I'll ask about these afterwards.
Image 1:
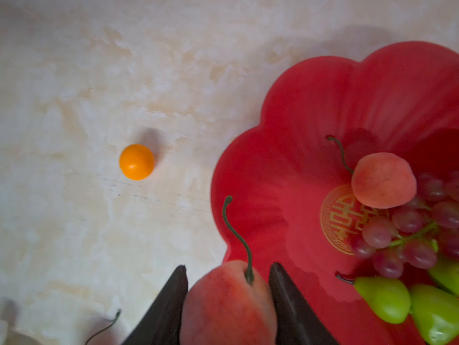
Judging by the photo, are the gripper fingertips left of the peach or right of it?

left

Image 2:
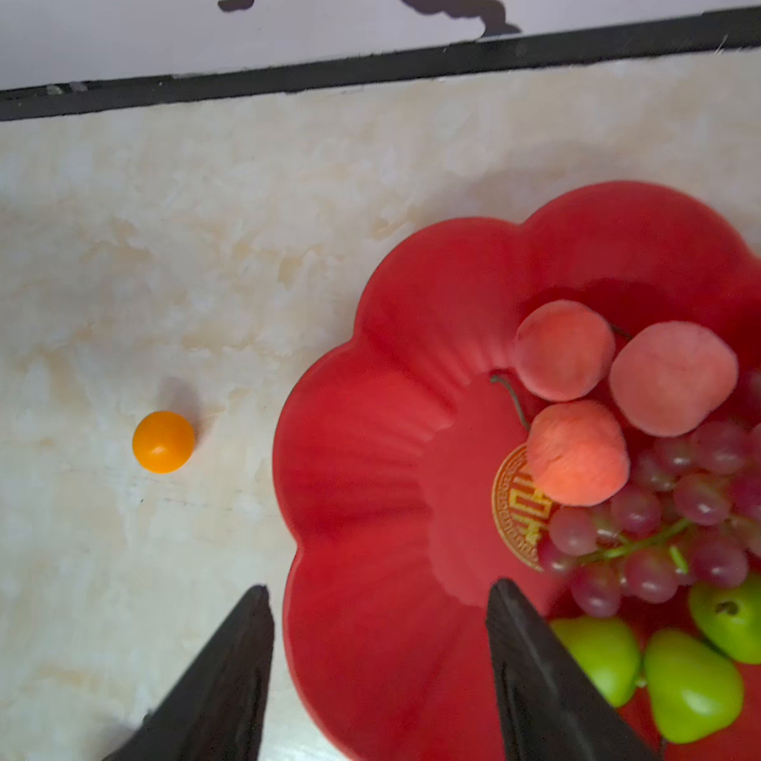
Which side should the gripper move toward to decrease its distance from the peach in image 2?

right

